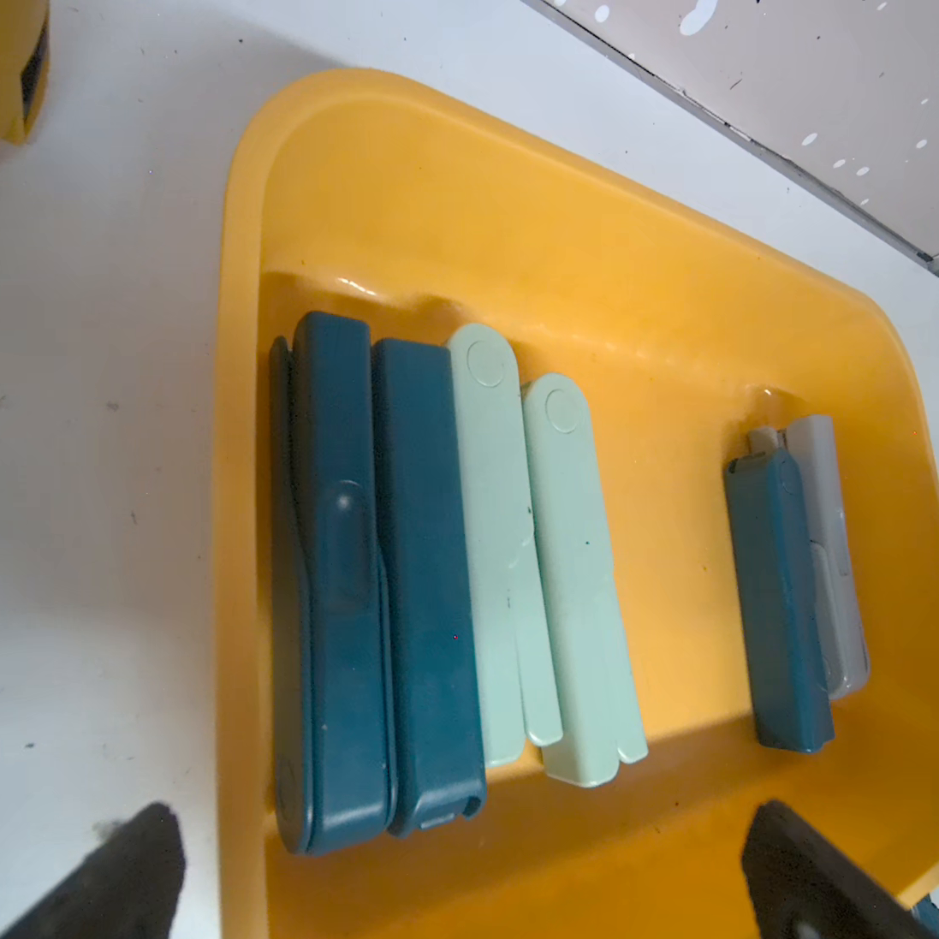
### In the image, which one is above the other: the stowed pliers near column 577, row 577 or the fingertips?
the stowed pliers near column 577, row 577

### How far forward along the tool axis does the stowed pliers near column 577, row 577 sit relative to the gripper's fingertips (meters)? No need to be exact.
0.11 meters

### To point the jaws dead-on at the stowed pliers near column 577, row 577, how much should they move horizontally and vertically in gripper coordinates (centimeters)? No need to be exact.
right 4 centimeters, then down 3 centimeters

